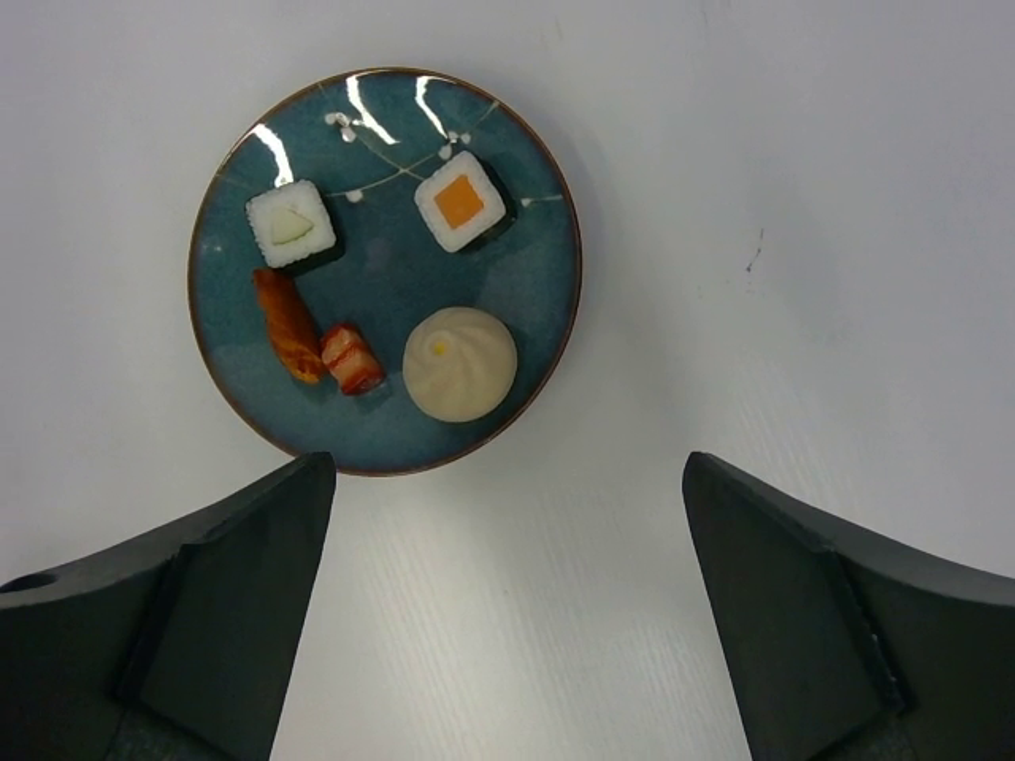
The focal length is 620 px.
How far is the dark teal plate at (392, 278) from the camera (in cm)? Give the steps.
Actual size ≈ 21.2 cm
Opposite edges: (385, 70), (385, 473)
Size in pixels = 473 - 70 = 403 px
Depth = focal length · actual size / size in pixels = 620 · 21.2 / 403 = 32.6 cm
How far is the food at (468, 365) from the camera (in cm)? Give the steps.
Actual size ≈ 5.5 cm
Opposite edges: (403, 365), (516, 365)
Size in pixels = 516 - 403 = 113 px
Depth = focal length · actual size / size in pixels = 620 · 5.5 / 113 = 30.2 cm
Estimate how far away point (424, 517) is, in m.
0.345
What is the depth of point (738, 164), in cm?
32.6
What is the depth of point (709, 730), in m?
0.320
